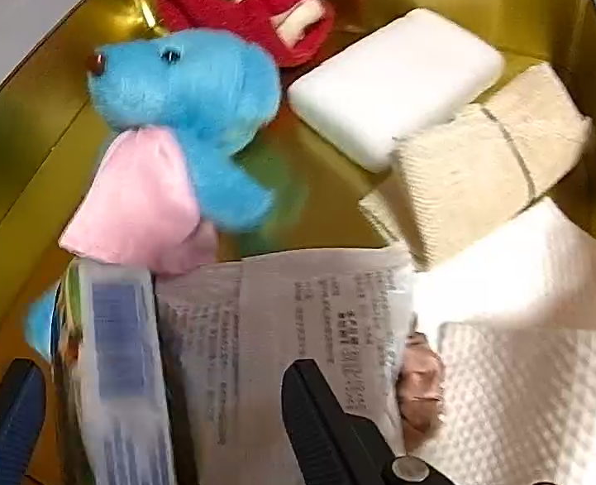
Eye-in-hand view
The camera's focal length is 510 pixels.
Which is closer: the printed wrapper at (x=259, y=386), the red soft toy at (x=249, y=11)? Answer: The printed wrapper.
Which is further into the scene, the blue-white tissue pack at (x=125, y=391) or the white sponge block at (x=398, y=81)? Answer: The white sponge block.
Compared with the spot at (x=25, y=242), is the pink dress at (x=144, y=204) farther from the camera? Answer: No.
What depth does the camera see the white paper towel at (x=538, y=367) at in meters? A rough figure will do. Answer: Roughly 0.13 m.
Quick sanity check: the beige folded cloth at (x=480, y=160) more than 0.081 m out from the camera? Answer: Yes.
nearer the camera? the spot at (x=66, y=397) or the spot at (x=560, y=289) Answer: The spot at (x=66, y=397).
